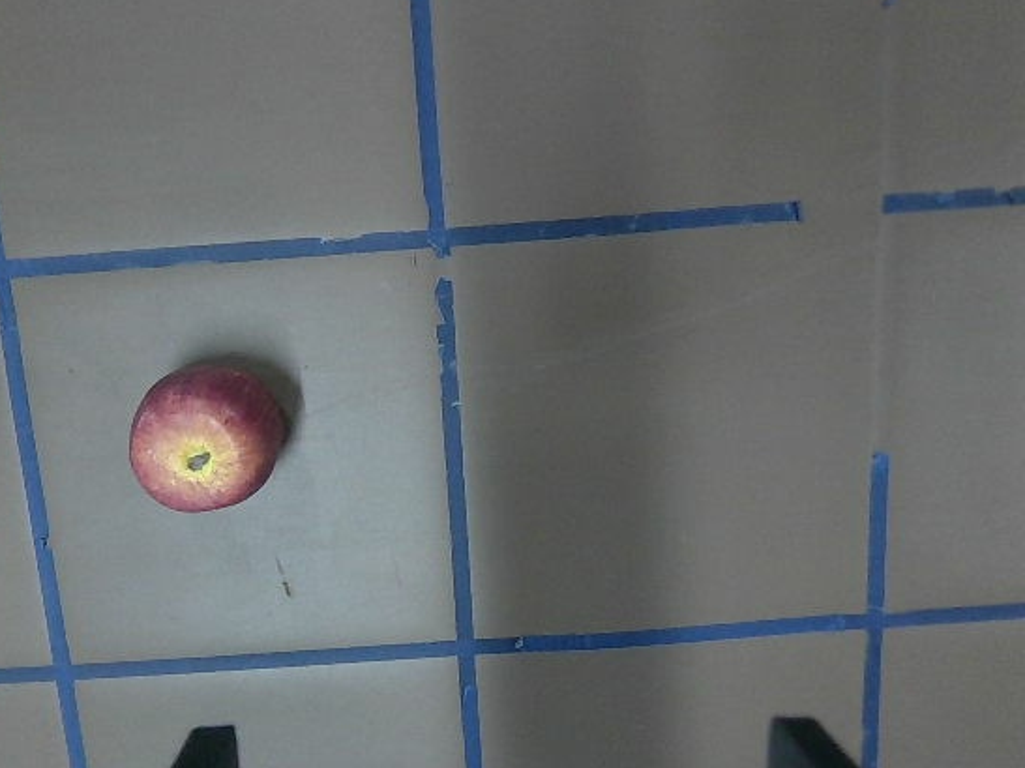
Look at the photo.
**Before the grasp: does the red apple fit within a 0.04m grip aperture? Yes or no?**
No.

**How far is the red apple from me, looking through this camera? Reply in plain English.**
That's 0.422m.

